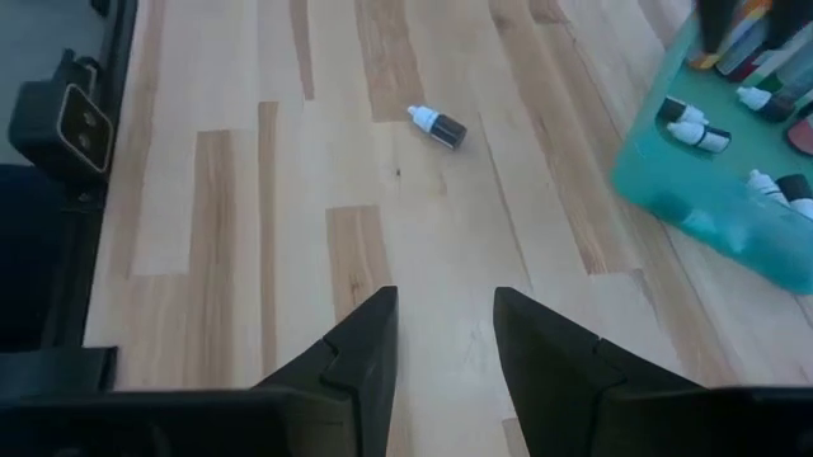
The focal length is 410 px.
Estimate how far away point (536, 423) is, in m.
0.080
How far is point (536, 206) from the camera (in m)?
0.312
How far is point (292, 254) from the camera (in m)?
0.271
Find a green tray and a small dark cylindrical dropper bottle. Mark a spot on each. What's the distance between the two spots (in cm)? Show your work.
Green tray: pixel (684, 182), depth ≈ 28.1 cm
Small dark cylindrical dropper bottle: pixel (436, 122), depth ≈ 31.4 cm
Offset in the image plane ≈ 17.5 cm
Depth offset = 31.4 − 28.1 = 3.3 cm
Straight-line distance = √(offset in the image plane² + depth offset²) = √(17.5² + 3.3²) = 17.8 cm
